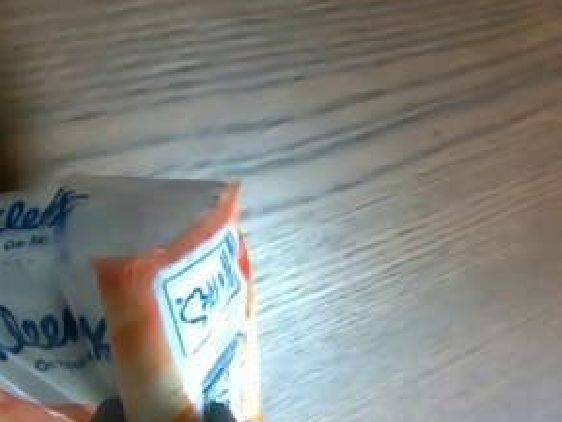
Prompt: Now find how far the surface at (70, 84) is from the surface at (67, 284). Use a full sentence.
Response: The vector from the surface at (67, 284) to the surface at (70, 84) has a length of 0.041 metres.

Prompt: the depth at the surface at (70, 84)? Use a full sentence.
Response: The surface at (70, 84) is at a depth of 0.105 metres.

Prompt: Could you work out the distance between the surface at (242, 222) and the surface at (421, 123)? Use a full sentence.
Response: The distance from the surface at (242, 222) to the surface at (421, 123) is 0.055 metres.

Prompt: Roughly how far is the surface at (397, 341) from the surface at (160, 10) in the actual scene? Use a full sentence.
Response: In the real scene, the surface at (397, 341) and the surface at (160, 10) are separated by 0.118 metres, point to point.

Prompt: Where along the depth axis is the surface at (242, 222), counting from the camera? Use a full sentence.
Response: The distance from the camera to the surface at (242, 222) is 0.138 metres.

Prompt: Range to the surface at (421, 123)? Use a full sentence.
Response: Measured from the camera, the surface at (421, 123) is 0.164 metres away.

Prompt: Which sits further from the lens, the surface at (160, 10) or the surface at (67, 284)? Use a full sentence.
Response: Of the surface at (67, 284) and the surface at (160, 10), the one farther from the camera is the surface at (160, 10).

